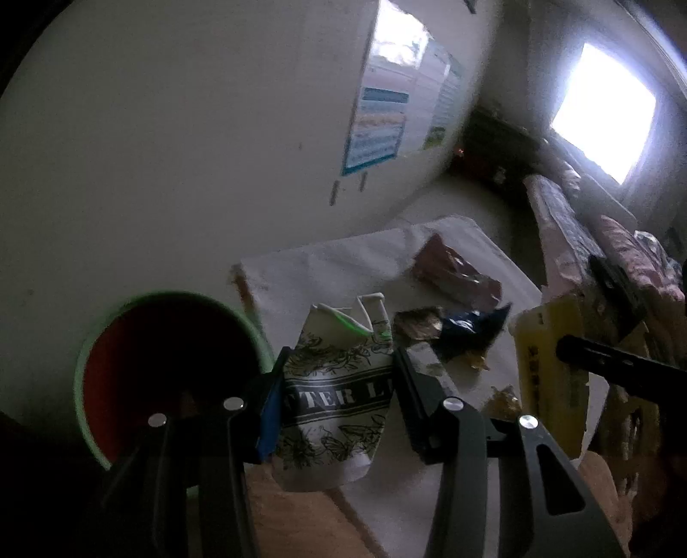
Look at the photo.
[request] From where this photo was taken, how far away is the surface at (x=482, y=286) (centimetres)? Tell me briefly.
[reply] The surface at (x=482, y=286) appears at a camera distance of 35.8 centimetres.
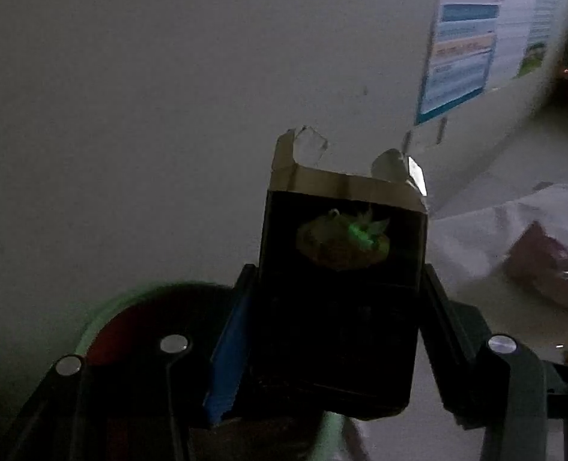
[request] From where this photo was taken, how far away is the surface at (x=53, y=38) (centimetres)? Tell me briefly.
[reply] The surface at (x=53, y=38) appears at a camera distance of 25.1 centimetres.
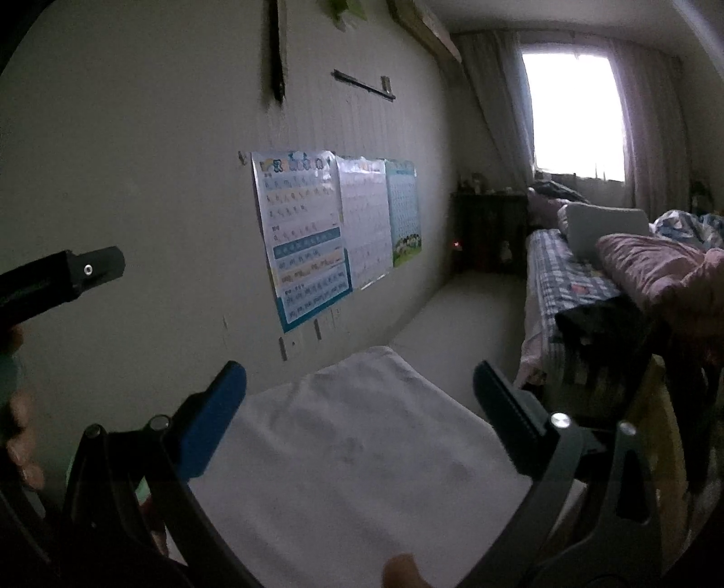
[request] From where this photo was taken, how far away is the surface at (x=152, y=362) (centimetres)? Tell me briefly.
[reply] The surface at (x=152, y=362) appears at a camera distance of 52.3 centimetres.
